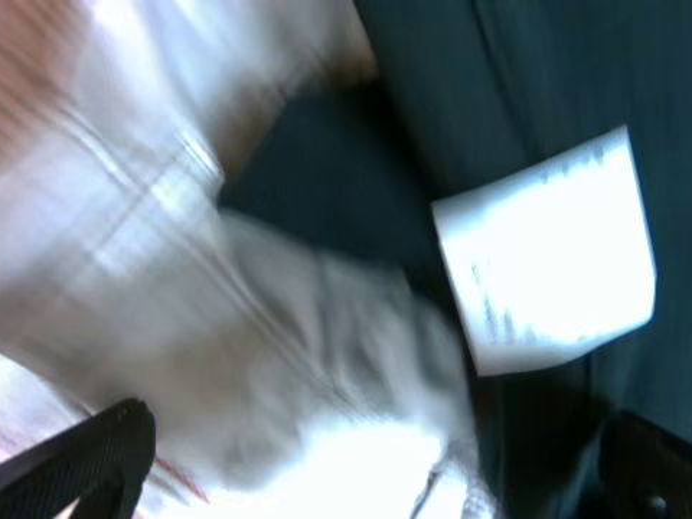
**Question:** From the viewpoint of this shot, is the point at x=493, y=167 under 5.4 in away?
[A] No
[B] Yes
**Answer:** B

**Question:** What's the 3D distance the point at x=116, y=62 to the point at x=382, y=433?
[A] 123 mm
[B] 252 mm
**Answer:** A

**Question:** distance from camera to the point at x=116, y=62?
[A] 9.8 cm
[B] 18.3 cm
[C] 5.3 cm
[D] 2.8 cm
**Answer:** A

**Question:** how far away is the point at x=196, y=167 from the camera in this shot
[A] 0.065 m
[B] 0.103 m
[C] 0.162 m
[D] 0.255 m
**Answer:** B

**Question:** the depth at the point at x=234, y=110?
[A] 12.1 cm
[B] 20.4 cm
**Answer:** A

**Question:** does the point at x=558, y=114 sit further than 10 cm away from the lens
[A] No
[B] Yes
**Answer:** A

